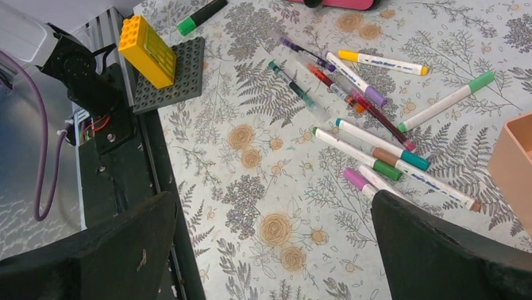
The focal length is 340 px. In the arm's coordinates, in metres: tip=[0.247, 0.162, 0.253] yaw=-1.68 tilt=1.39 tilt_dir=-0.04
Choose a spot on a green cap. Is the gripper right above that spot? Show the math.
Green cap: at (486, 78)
Where the gripper would land: (357, 283)
Gap right in the image ≈ 0.174 m
Gap up in the image ≈ 0.213 m
Image right, in the arm's axes = (cos(yaw), sin(yaw)) = (cos(-1.68), sin(-1.68)) = (-0.109, -0.994)
Image up, in the arm's axes = (-sin(yaw), cos(yaw)) = (0.994, -0.109)
Move = gap right · image right + gap up · image up = 0.174 · (-0.109, -0.994) + 0.213 · (0.994, -0.109) = (0.193, -0.196) m
Target = tip + move = (0.247, 0.162) + (0.193, -0.196) = (0.440, -0.034) m
Distance to move = √(0.193² + (-0.196)²) = 0.275 m
Lined up (within 0.02 m)? 0.275 ≥ 0.02, so no
